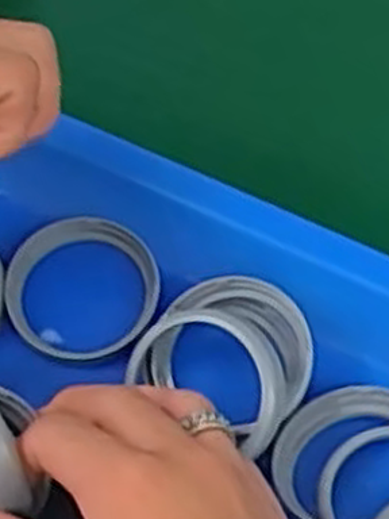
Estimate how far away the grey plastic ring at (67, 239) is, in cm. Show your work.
Edges: (3, 289), (160, 289)
True size ≈ 6.1 cm
Apparent size = 160 − 3 = 157 px
Focal length ≈ 1060 px
Distance from the camera = focal length × true size ÷ apparent size = 1060 × 6.1 ÷ 157 = 41.2 cm
